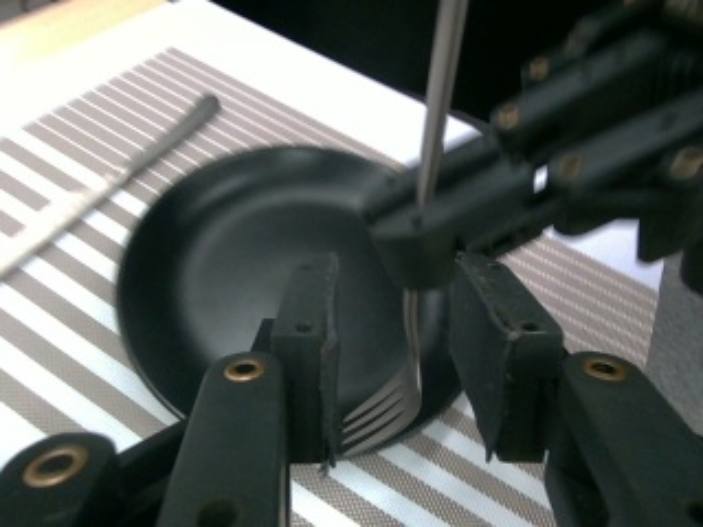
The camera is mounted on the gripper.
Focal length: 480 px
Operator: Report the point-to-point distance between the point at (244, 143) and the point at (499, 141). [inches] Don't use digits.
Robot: Eleven inches
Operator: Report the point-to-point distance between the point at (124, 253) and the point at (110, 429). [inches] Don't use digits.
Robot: Four inches
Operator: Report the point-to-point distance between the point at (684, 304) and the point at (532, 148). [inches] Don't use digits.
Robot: Fifty-six inches
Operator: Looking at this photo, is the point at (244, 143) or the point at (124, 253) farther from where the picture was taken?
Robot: The point at (244, 143)
